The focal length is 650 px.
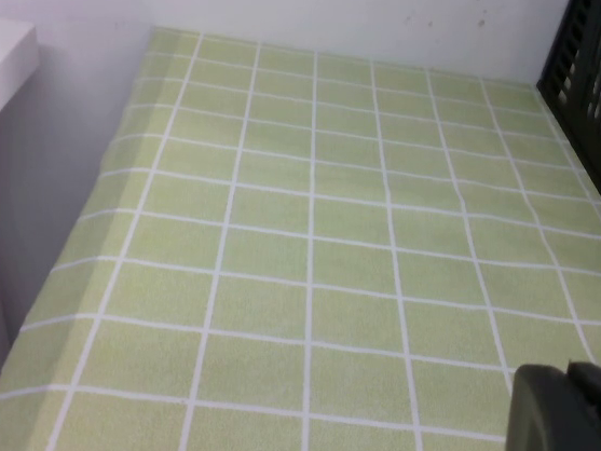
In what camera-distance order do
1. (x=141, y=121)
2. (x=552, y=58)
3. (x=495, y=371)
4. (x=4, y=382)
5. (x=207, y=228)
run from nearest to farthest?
(x=4, y=382) < (x=495, y=371) < (x=207, y=228) < (x=141, y=121) < (x=552, y=58)

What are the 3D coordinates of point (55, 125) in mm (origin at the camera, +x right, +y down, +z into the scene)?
(-222, -90, 608)

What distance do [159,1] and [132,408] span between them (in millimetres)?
381

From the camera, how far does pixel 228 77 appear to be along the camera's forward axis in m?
0.52

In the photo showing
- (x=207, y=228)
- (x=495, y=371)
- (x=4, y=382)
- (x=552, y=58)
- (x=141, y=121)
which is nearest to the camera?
(x=4, y=382)

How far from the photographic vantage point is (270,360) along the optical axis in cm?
30.4

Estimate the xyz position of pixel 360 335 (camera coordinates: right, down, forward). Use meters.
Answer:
(0.030, 0.055, 0.325)

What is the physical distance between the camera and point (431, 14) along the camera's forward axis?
0.57m

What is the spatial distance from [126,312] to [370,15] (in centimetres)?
36.4

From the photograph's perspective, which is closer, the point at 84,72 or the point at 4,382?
the point at 4,382

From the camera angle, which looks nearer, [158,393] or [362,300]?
[158,393]

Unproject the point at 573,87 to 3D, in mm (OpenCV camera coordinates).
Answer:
(220, -111, 533)

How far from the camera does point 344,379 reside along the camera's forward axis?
11.90 inches

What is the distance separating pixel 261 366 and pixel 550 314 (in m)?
0.17

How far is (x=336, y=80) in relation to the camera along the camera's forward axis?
1.796 feet

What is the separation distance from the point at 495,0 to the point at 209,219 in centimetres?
33.6

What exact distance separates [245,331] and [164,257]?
0.07 metres

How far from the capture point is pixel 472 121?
0.53 metres

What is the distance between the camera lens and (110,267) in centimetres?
33.5

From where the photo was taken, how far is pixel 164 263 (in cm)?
34.3

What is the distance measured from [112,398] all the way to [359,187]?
0.708 ft

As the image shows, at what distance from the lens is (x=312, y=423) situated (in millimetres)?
281

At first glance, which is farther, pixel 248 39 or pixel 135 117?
pixel 248 39
